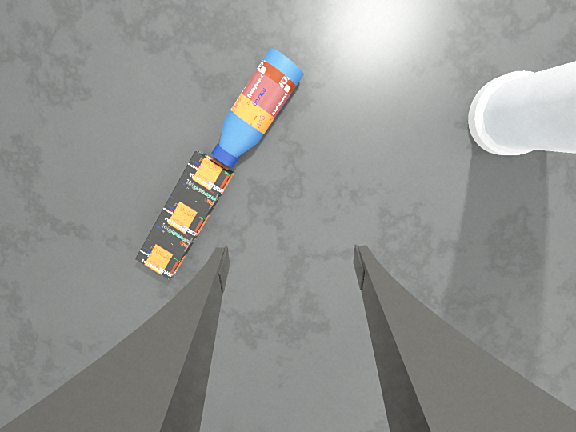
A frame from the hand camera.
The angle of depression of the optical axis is 78 deg.
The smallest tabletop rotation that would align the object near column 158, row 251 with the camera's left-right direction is 58 deg.
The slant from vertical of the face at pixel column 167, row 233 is 90 deg.
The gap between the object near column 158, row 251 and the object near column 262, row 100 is 0.3 inches.
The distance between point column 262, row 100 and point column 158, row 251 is 8.9 inches.
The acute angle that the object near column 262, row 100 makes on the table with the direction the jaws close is 53 deg.
